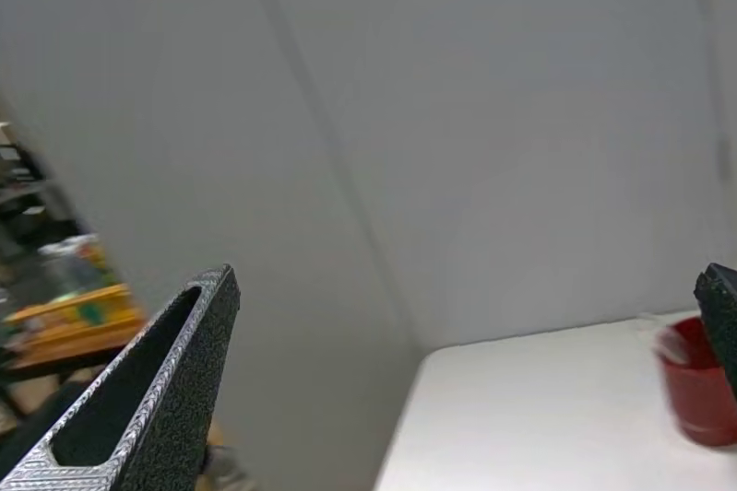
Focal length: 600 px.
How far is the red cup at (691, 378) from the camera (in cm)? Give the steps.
Actual span ≈ 10.9 cm
Edge pixels: (669, 327), (721, 445)
Span in the image = √((721 − 669)² + (445 − 327)²) = 129 px
Depth = focal length × actual span ÷ span in the image = 600 × 10.9 ÷ 129 = 50.7 cm
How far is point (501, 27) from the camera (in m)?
0.588
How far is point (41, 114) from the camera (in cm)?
77.4
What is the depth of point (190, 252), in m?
0.844
